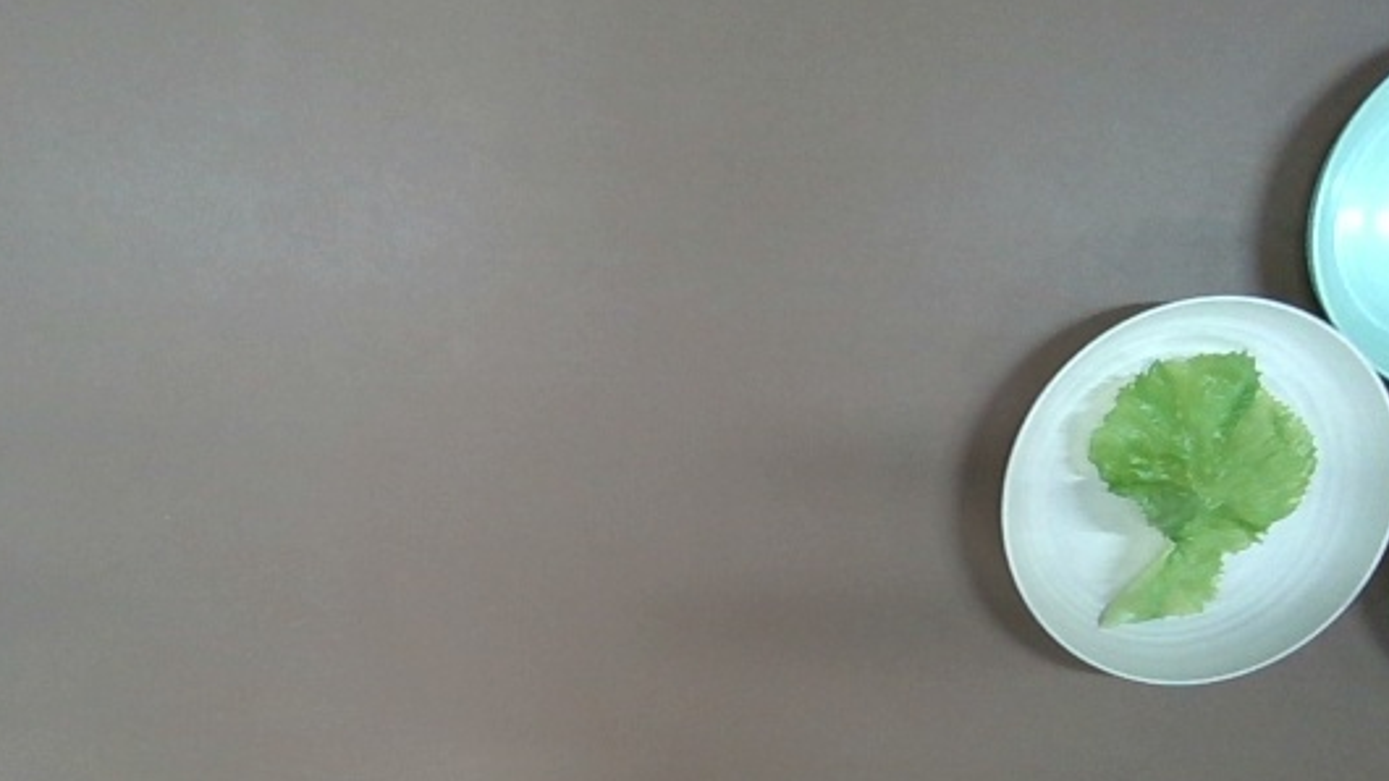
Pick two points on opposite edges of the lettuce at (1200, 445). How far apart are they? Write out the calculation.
Actual size ≈ 14.2 cm
Edges: (1194, 358), (1213, 598)
Apparent size = √((1213 - 1194)² + (598 - 358)²) = 241 px
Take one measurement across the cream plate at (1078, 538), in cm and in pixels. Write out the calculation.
Actual size ≈ 22.2 cm
Edges: (1201, 300), (1201, 682)
Apparent size = 682 - 300 = 382 px
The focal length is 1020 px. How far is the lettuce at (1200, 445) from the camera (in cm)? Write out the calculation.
Depth = focal length × actual size / apparent size = 1020 × 14.2 / 241 = 60.1 cm
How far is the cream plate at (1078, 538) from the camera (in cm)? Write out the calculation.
Depth = focal length × actual size / apparent size = 1020 × 22.2 / 382 = 59.3 cm
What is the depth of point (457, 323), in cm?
59.4
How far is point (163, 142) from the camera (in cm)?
57.7
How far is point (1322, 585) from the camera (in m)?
0.587
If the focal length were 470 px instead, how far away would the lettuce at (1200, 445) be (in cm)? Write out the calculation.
Depth = focal length × actual size / apparent size = 470 × 14.2 / 241 = 27.7 cm
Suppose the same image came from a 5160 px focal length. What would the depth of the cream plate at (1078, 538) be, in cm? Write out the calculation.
Depth = focal length × actual size / apparent size = 5160 × 22.2 / 382 = 299.9 cm
